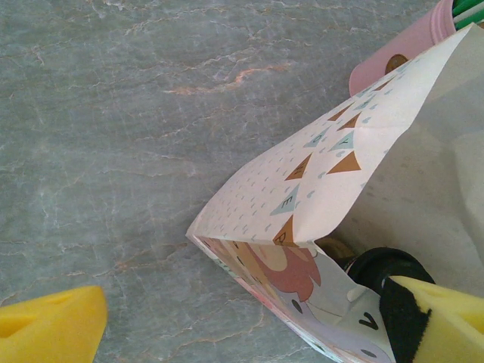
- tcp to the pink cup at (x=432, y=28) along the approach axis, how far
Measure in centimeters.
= 28.3
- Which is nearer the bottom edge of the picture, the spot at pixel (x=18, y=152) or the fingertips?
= the fingertips
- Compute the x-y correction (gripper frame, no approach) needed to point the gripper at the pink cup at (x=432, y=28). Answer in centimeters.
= right: 19.9 and up: 8.3
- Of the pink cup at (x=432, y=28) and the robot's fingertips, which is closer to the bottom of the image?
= the robot's fingertips
